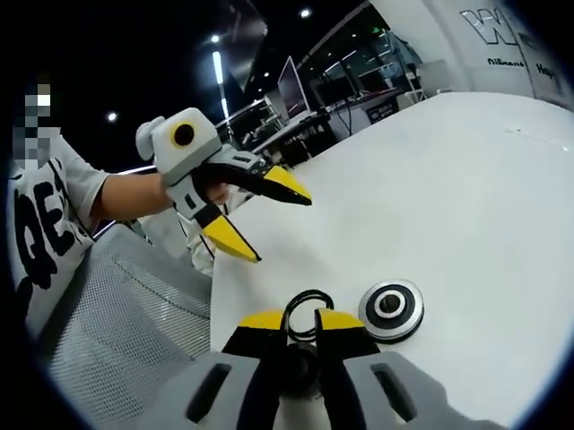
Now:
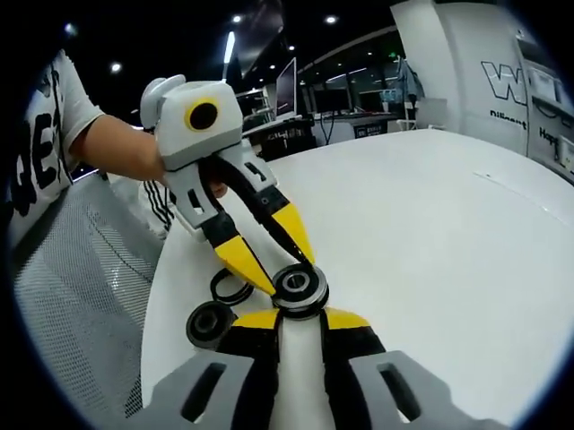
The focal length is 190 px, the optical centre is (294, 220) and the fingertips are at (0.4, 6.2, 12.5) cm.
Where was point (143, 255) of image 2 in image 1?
[192, 294]
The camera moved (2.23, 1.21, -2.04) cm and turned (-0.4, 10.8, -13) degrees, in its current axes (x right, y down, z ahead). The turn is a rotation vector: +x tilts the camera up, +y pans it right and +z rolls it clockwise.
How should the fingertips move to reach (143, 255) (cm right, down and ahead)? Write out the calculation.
Same point in image 1: (192, 294)
Lens distortion: too large to triangulate
Estimated depth ≈ 21.8 cm
Right of the camera ≈ -22.9 cm
Down from the camera ≈ 5.4 cm
Offset = (right, down, depth) − fingertips = (-22.9, 5.4, 21.8) − (0.4, 6.2, 12.5) = (-23.3, -0.8, 9.3) cm
Between the fingers? no
